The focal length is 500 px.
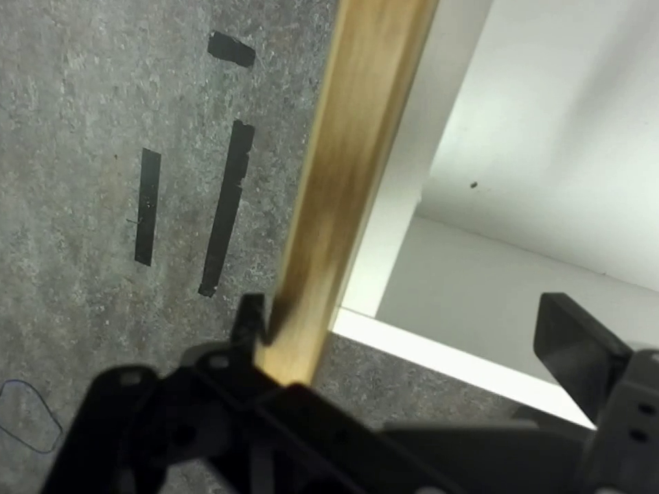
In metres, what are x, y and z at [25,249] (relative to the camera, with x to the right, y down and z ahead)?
(-0.872, 0.007, 1.396)

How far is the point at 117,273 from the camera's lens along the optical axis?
1349 millimetres

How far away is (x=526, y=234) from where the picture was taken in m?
0.247

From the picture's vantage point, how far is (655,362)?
4.65 inches

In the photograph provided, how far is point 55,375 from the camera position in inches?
63.96

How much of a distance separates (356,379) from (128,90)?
2.903ft

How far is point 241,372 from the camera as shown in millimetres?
110

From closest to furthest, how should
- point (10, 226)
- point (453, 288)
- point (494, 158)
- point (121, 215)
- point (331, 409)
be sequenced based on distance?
point (331, 409)
point (453, 288)
point (494, 158)
point (121, 215)
point (10, 226)

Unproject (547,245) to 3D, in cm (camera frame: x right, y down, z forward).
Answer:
(10.4, 0.0, 24.7)

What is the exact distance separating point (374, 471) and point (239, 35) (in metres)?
1.020

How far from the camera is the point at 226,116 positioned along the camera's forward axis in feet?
3.477

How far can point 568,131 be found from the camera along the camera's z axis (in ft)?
0.733

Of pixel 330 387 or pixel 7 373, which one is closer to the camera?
pixel 330 387

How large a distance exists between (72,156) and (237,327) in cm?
126.1

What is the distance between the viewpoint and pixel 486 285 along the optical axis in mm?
216

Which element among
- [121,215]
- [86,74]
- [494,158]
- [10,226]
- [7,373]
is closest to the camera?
[494,158]

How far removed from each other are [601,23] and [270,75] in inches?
33.98

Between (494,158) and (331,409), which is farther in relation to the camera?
(494,158)

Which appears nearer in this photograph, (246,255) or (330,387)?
(246,255)

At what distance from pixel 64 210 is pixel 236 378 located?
4.508 feet

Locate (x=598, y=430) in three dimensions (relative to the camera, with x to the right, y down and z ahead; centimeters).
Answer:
(4.6, 3.2, 8.9)

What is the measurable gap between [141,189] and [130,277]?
27.8cm

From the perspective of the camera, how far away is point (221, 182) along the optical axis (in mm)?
1139
